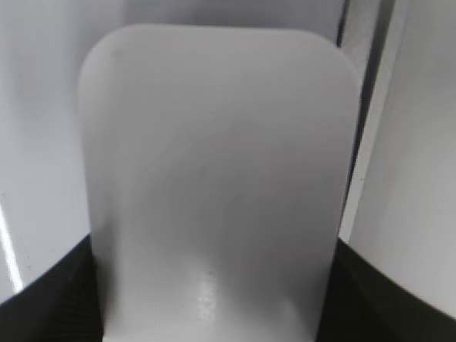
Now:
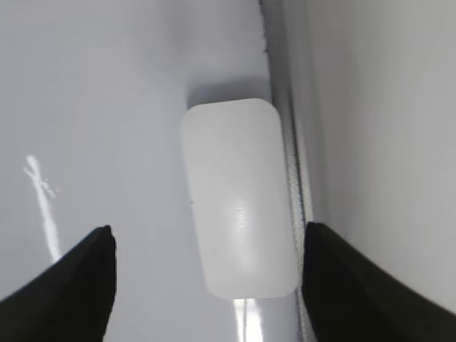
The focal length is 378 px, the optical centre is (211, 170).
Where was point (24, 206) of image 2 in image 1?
out of view
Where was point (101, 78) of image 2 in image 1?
out of view
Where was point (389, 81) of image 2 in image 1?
out of view
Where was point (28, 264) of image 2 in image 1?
out of view
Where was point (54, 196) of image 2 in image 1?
out of view
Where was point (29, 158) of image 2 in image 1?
out of view
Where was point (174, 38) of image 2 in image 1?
out of view
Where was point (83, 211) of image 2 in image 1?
out of view
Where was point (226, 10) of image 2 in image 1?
out of view
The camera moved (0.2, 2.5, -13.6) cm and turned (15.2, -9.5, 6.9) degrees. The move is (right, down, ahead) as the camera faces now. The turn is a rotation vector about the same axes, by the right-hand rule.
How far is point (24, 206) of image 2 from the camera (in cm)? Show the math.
Same point in image 1: out of view, so can't triangulate
Depth ≈ 29.4 cm
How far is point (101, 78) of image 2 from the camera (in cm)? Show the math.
Same point in image 1: out of view, so can't triangulate
Depth ≈ 26.1 cm
